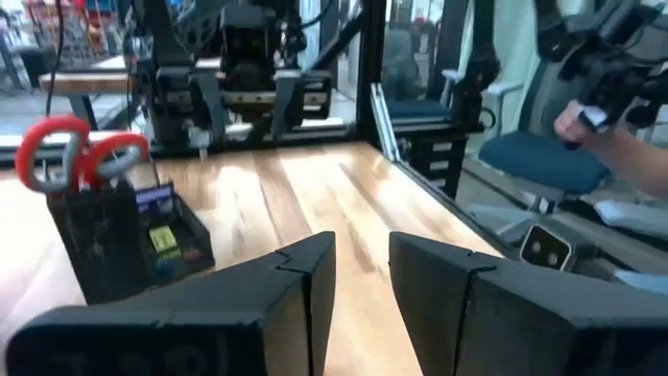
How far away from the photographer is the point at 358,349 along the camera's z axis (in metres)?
0.255

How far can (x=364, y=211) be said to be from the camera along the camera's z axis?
1.437 feet

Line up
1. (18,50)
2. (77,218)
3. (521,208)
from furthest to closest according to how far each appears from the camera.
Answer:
(18,50) → (521,208) → (77,218)

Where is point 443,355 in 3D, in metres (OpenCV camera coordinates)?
(0.023, 0.036, 0.073)

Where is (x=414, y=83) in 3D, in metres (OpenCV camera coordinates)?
(0.726, -0.995, 3.117)

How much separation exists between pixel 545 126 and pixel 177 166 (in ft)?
6.395

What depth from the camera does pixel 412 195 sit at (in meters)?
0.478

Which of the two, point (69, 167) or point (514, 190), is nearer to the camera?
point (69, 167)

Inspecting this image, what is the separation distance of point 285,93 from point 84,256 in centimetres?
22.9

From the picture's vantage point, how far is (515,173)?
5.365ft

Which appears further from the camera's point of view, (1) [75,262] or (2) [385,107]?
(2) [385,107]

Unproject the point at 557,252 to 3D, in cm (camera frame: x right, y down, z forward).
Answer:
(19.4, 5.4, 29.4)

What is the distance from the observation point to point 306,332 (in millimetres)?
62

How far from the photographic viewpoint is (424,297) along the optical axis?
81 millimetres

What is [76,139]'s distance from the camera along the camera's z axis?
220mm

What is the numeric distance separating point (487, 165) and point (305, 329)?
6.132 feet

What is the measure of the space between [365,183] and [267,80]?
8.67 inches

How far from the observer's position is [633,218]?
75.4cm

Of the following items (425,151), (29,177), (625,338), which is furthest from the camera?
(425,151)

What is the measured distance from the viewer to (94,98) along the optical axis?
4.921 ft

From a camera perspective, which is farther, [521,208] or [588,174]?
[521,208]

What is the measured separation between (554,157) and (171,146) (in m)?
1.669

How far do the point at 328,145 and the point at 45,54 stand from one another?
4.861 meters
